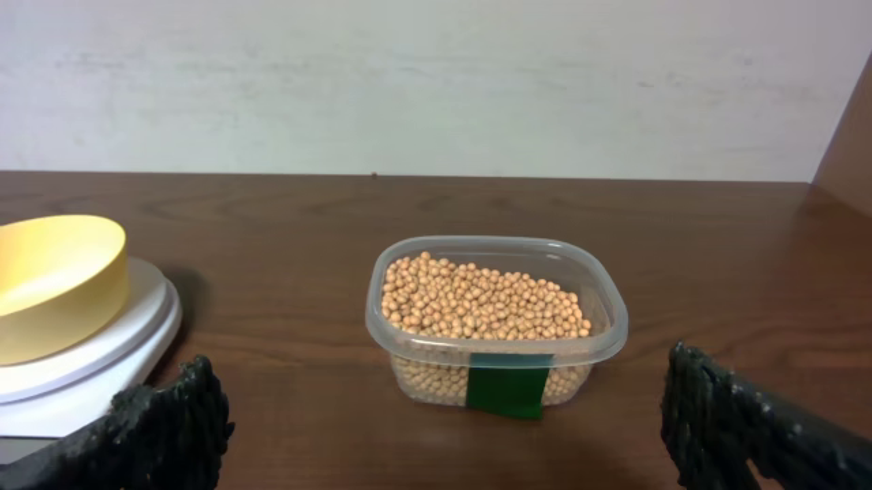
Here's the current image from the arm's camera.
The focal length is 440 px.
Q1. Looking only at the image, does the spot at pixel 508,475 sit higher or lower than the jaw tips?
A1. Lower.

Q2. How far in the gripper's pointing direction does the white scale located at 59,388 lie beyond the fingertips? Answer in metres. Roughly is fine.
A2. 0.13 metres.

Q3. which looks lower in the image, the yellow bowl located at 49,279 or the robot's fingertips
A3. The robot's fingertips.

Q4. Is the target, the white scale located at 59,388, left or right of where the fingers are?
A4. Left.

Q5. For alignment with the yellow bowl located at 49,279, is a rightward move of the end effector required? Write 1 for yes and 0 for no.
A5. 0

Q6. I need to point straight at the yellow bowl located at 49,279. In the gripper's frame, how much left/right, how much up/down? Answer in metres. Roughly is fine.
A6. Left: 0.29 metres; down: 0.09 metres.

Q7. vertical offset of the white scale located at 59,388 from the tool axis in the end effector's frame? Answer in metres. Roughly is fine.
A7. Down: 0.12 metres.

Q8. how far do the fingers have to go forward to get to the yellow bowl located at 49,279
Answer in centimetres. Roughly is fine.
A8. 21 centimetres.

